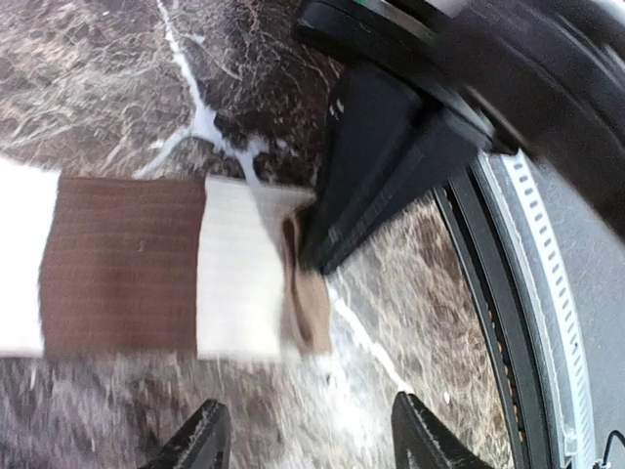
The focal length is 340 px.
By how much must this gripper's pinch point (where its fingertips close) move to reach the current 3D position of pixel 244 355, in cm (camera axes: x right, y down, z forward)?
(-2.6, -0.7, 3.4)

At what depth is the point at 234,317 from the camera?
5.07 inches

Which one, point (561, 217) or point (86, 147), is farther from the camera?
point (561, 217)

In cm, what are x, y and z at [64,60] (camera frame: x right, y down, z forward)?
(-12.3, -9.0, 12.5)

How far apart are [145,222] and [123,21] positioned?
0.120m

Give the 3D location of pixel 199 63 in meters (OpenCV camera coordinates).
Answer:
(-0.054, -0.088, 0.151)

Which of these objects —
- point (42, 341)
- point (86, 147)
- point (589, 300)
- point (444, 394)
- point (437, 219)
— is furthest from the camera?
point (589, 300)

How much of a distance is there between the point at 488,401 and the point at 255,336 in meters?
0.149

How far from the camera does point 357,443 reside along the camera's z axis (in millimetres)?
132

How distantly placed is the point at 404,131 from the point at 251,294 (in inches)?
3.34

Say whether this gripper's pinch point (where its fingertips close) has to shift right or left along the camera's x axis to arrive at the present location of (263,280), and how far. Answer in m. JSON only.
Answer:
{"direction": "left", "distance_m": 0.019}

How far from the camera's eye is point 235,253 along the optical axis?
0.135 meters

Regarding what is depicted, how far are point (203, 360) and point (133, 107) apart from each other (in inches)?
4.53

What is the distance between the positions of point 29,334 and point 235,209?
0.102 metres

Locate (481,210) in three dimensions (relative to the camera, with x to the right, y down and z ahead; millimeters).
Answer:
(116, -17, 198)

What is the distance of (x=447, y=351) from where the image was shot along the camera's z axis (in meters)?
0.162

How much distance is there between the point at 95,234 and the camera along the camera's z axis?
116mm

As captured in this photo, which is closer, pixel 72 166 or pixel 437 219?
pixel 72 166

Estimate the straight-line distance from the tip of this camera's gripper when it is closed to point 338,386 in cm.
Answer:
4.7

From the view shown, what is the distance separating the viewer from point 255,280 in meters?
0.136

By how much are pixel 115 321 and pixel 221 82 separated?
0.397ft

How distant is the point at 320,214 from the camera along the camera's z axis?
0.117 metres

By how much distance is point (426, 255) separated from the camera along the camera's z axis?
0.171 meters

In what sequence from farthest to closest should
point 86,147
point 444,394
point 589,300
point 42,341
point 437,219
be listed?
1. point 589,300
2. point 437,219
3. point 444,394
4. point 86,147
5. point 42,341

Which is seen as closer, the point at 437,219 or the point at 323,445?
the point at 323,445

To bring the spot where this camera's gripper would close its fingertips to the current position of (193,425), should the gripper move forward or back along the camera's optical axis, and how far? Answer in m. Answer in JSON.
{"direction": "back", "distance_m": 0.021}

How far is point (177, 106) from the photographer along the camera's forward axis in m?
0.141
